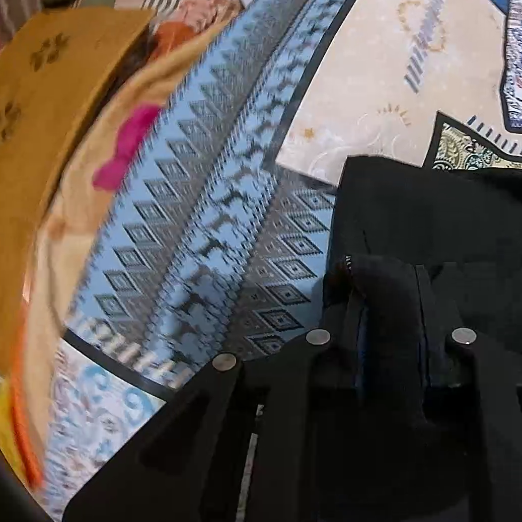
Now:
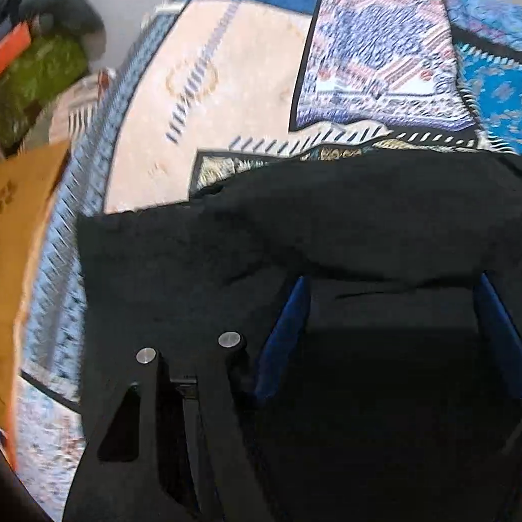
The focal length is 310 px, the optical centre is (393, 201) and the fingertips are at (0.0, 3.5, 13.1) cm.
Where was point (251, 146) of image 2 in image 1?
[484, 132]
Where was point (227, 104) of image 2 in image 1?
[456, 72]
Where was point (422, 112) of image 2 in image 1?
out of view
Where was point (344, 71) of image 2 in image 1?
out of view
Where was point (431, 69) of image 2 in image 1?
out of view
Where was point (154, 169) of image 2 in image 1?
[387, 110]
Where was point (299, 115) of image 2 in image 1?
[511, 116]
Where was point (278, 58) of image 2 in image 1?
[487, 45]
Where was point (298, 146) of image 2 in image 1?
[516, 148]
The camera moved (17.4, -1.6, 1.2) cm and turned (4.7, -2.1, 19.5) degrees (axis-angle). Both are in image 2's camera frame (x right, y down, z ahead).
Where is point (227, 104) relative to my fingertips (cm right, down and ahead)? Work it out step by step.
Same point in image 1: (456, 72)
Lens distortion: too large to triangulate
Depth by eye ≈ 23.5 cm
Right of the camera ≈ -14.6 cm
Down from the camera ≈ -8.5 cm
Offset = (right, down, depth) - fingertips = (-14.6, -8.5, 23.5) - (0.0, 3.5, 13.1) = (-14.6, -12.0, 10.4) cm
Is that point where the fingertips would close? no
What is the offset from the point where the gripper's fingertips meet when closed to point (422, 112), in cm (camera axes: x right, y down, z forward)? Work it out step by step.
Same point in image 1: out of view, so can't triangulate
Depth by eye ≈ 28.7 cm
Right of the camera ≈ 2.8 cm
Down from the camera ≈ -8.5 cm
Offset = (right, down, depth) - fingertips = (2.8, -8.5, 28.7) - (0.0, 3.5, 13.1) = (2.8, -12.0, 15.6) cm
Is that point where the fingertips would close? no
